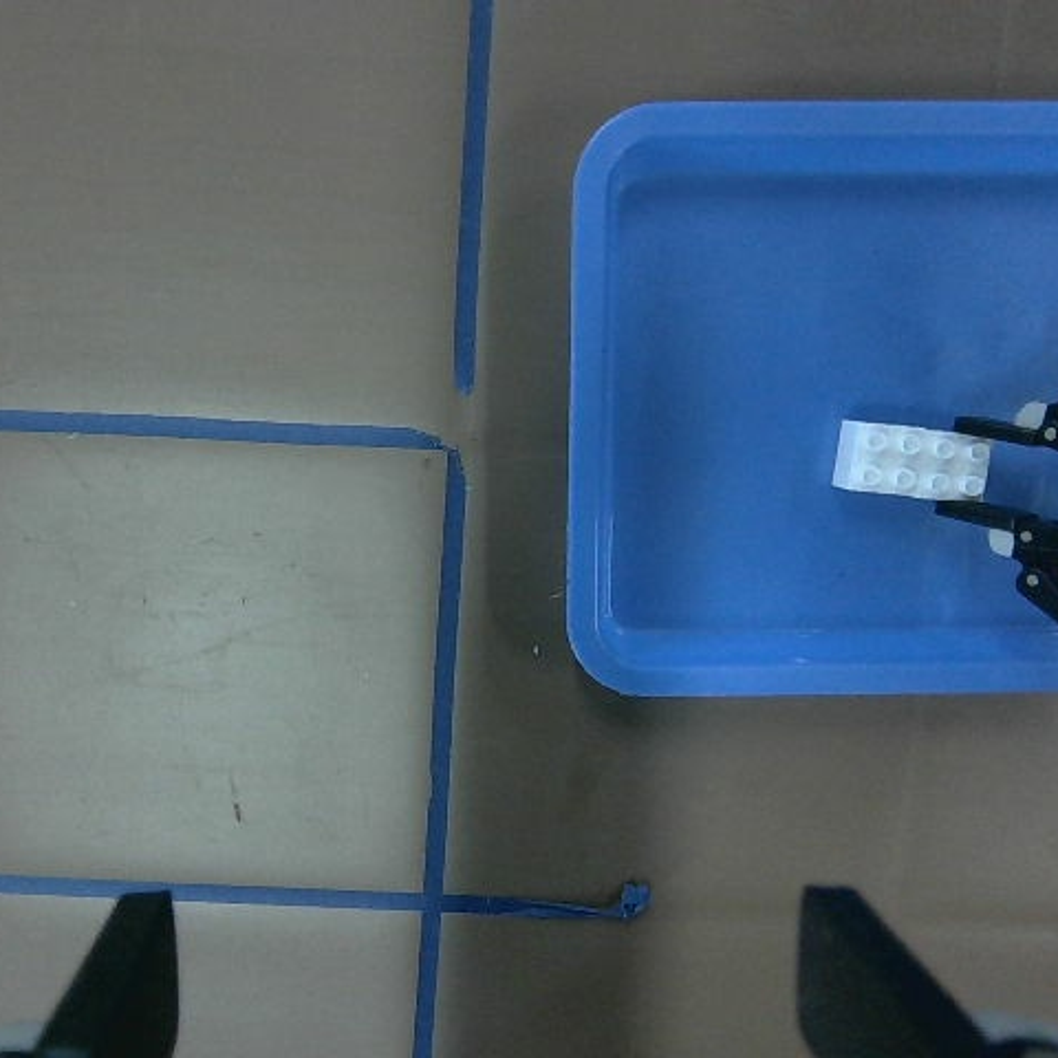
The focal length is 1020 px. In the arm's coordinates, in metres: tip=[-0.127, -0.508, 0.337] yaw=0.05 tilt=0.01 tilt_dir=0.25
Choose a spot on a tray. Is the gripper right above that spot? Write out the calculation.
Tray: at (796, 265)
Where the gripper would land: (438, 571)
Error right in the image ≈ 0.169 m
Error up in the image ≈ 0.144 m
Image right, in the arm's axes = (cos(yaw), sin(yaw)) = (cos(0.05), sin(0.05)) = (0.999, 0.050)
Image up, in the arm's axes = (-sin(yaw), cos(yaw)) = (-0.050, 0.999)
Move = error right × image right + error up × image up = 0.169 × (0.999, 0.050) + 0.144 × (-0.050, 0.999) = (0.162, 0.152) m
Target = tip + move = (-0.127, -0.508) + (0.162, 0.152) = (0.035, -0.356) m
Distance to move = √(0.162² + 0.152²) = 0.222 m
Lined up (within 0.02 m)? 0.222 ≥ 0.02, so no
